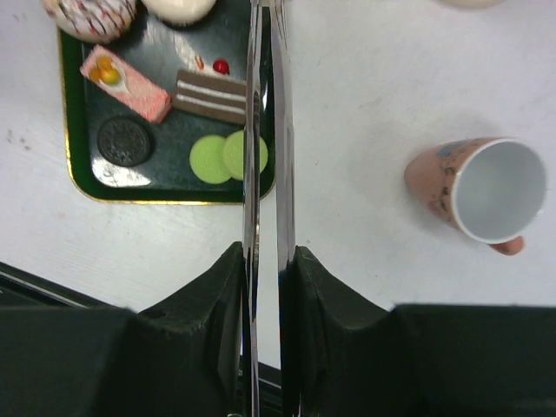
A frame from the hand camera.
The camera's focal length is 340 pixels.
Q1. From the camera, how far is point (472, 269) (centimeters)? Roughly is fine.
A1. 38 cm

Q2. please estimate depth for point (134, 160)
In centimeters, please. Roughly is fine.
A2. 30 cm

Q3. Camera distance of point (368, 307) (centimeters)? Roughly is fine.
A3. 8 cm

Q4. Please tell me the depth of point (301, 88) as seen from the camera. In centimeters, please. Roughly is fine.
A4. 32 cm

